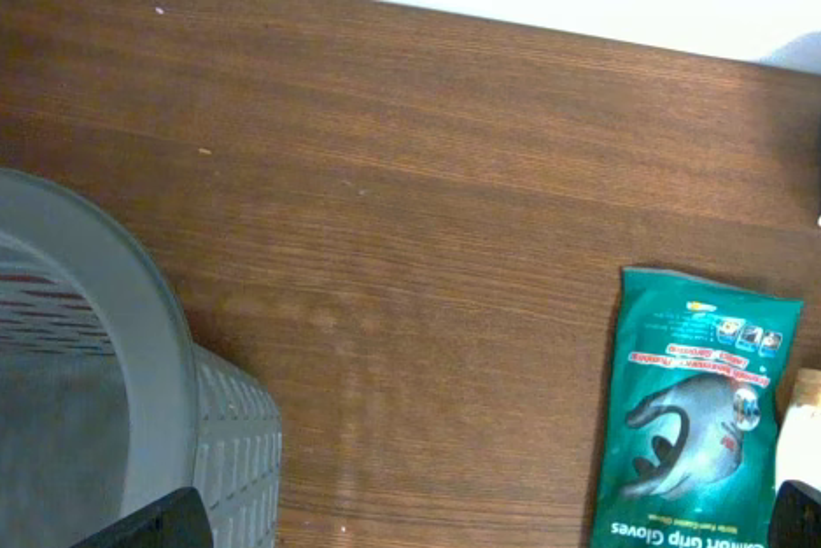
1. Can you say whether the basket at <93, 414> must move left to come in line with the gripper, which is not moving? Write 1 for yes and 0 for no.
0
2. Would the fingertips stop short of being level with the basket at <93, 414> if the gripper moved 30 cm the way it points? Write 1 for yes and 0 for no.
0
